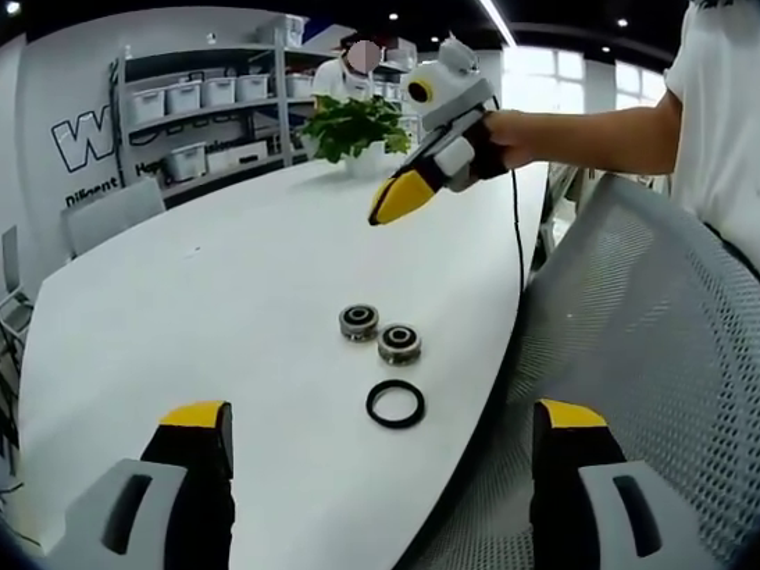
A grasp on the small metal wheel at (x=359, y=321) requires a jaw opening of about 1.5in.
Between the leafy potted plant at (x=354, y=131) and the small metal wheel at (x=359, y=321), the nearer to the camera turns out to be the small metal wheel.
